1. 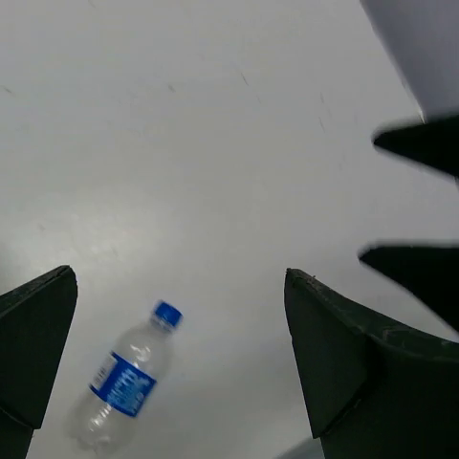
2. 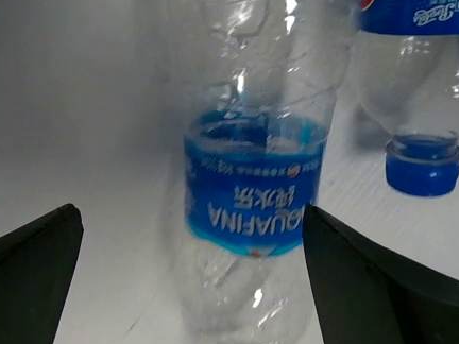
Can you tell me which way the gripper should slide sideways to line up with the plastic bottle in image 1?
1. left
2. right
1

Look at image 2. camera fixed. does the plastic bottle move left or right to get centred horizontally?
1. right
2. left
2

